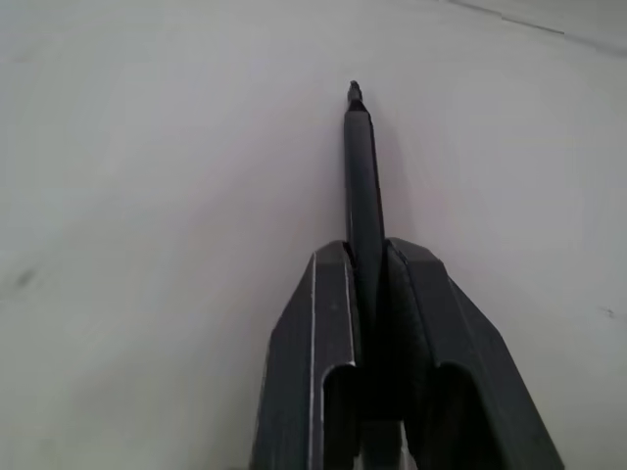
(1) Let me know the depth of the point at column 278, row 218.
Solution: 11.3 centimetres.
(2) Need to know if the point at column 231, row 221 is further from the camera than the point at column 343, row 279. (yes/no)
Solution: Yes.
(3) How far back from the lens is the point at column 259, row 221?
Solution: 11.2 centimetres.
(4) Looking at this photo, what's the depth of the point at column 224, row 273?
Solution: 10.4 centimetres.
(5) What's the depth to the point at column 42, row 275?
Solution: 10.5 centimetres.
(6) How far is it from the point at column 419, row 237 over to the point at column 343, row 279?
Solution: 4.6 centimetres.
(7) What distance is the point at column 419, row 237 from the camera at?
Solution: 11.0 centimetres.
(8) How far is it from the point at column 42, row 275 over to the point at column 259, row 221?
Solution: 6.1 centimetres.
